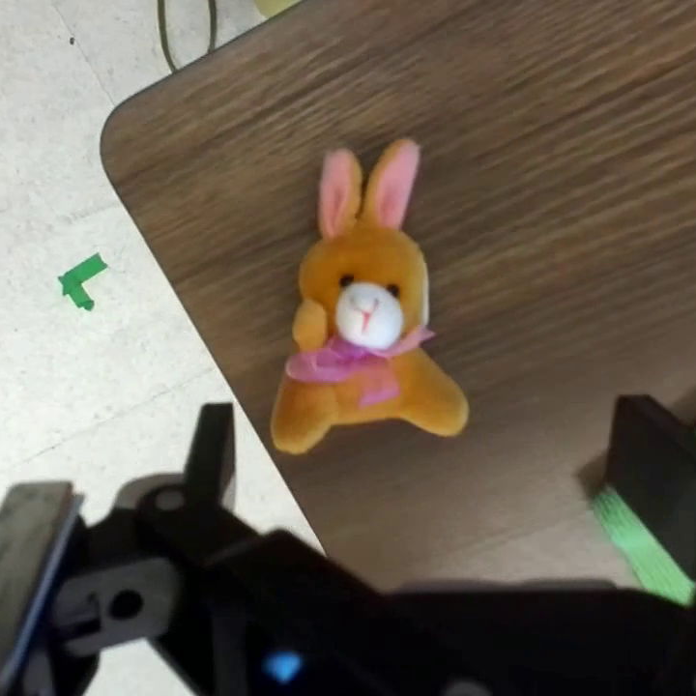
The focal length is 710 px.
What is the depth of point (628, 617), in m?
0.091
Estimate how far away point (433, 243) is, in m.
0.206
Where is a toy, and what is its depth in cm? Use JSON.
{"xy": [361, 378], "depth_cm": 19.9}
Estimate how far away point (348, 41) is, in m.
0.189
